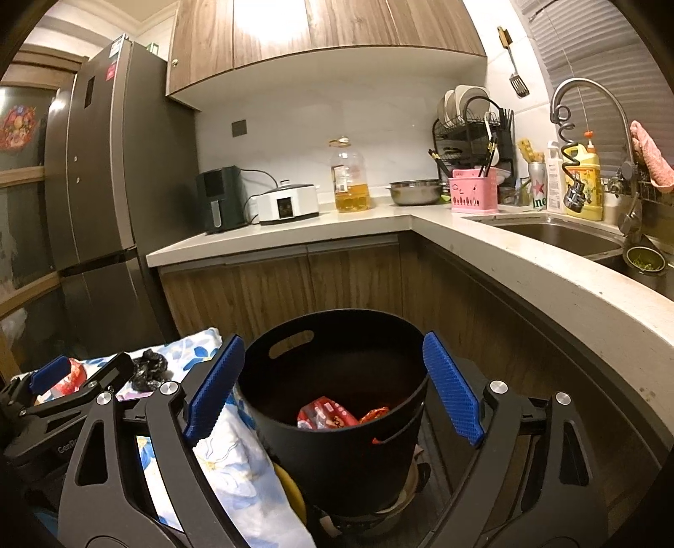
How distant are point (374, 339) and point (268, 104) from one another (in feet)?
4.391

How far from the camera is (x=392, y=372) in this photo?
1.192 feet

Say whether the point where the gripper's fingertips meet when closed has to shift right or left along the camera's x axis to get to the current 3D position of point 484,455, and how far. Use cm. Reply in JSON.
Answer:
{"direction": "right", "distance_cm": 3.9}

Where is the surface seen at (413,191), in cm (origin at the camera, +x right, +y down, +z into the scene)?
(35.0, -33.9, 105.8)

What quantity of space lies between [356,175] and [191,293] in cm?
84.2

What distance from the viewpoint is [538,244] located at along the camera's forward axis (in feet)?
0.947

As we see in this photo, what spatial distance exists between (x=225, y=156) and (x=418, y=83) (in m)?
1.157

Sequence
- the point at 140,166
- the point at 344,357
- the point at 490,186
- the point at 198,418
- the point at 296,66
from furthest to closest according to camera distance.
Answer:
the point at 296,66 > the point at 140,166 > the point at 490,186 > the point at 344,357 > the point at 198,418

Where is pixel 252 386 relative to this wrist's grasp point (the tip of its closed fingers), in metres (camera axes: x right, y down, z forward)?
(-0.105, 0.116, 0.165)

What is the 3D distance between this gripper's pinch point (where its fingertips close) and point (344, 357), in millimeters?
289

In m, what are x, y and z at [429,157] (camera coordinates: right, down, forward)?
(0.514, -0.599, 1.229)

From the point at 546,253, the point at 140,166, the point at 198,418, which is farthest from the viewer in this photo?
the point at 140,166

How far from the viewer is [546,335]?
0.224 metres

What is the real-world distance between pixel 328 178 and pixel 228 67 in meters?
0.764

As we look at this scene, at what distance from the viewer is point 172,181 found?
0.996m

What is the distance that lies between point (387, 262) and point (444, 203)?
0.539 metres

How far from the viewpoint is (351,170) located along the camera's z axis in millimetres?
1063

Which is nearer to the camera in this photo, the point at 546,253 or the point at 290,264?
the point at 546,253

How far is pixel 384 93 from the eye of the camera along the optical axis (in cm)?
113.2

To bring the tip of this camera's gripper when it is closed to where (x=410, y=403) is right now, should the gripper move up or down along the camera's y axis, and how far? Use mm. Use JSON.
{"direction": "down", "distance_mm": 82}

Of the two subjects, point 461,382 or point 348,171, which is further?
point 348,171

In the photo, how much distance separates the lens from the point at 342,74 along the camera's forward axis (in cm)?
105.7

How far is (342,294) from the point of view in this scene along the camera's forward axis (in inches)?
33.69

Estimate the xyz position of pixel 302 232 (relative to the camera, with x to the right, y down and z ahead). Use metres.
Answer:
(-0.096, -0.110, 0.783)

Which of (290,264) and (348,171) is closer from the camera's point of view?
(290,264)

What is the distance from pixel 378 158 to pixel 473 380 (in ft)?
4.360

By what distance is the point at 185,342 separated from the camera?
49.1 centimetres
